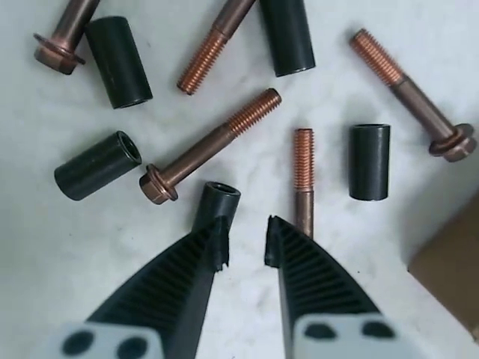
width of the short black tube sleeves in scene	1.7 centimeters
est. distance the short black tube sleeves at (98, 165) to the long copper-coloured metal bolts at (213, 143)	5.0 centimeters
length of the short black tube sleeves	3.6 centimeters
